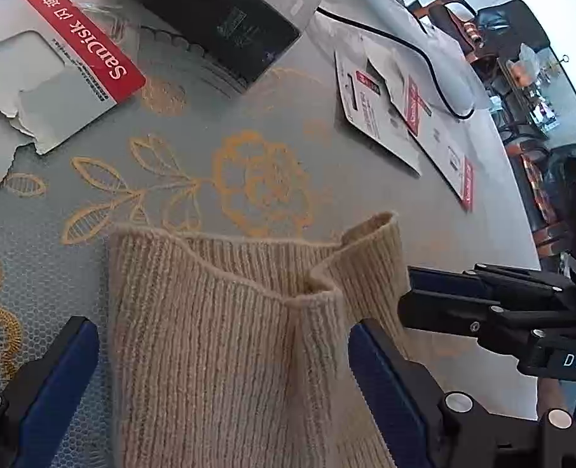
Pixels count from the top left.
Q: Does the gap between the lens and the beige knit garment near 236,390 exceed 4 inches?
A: Yep.
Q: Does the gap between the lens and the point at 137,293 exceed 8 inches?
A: Nope.
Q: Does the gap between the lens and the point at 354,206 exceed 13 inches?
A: Nope.
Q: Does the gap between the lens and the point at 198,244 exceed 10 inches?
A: Nope.
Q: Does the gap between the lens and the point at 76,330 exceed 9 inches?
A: Nope.
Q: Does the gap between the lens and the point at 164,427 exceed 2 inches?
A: Yep.
